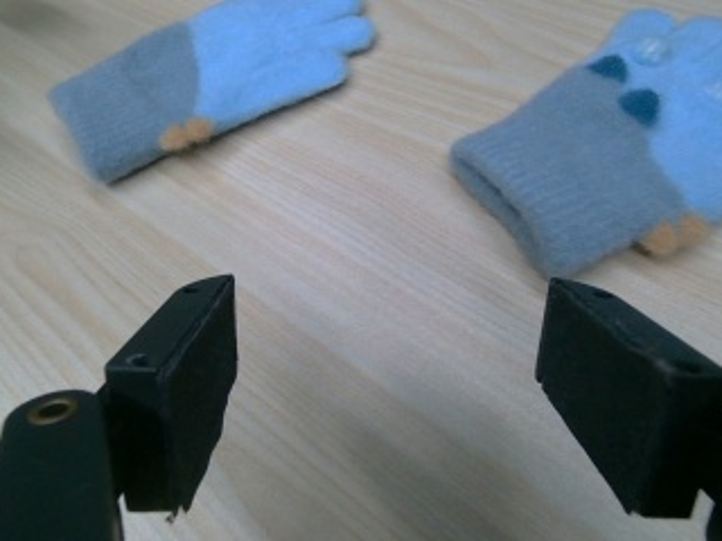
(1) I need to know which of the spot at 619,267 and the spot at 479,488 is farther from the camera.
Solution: spot at 619,267
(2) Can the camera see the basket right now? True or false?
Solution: false
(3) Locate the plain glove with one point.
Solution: 210,73
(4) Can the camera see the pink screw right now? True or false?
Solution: false
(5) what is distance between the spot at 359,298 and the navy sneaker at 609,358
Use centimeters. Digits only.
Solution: not visible
